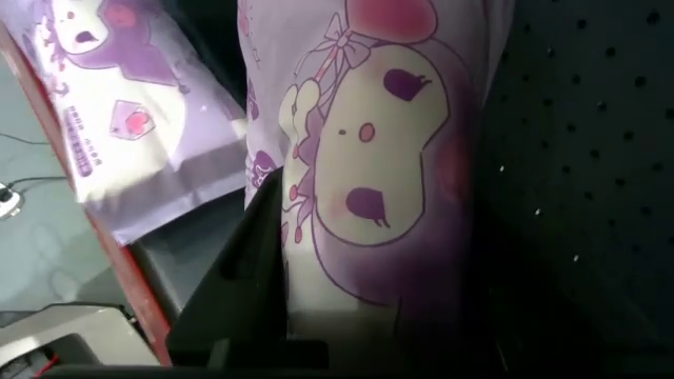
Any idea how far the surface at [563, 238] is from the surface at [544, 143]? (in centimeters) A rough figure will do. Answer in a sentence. A straight line from the surface at [563, 238] to the surface at [544, 143] would be 8 cm long.
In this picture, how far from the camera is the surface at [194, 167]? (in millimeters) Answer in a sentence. The surface at [194, 167] lies at roughly 204 mm from the camera.
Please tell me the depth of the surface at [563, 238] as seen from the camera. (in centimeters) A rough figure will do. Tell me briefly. The depth of the surface at [563, 238] is 29 cm.
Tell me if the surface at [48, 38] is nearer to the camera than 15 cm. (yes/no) No.
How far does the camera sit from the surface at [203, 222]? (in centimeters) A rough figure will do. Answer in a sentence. The surface at [203, 222] has a depth from the camera of 28 cm.
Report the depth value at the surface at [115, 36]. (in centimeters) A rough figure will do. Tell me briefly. The surface at [115, 36] sits 21 cm from the camera.
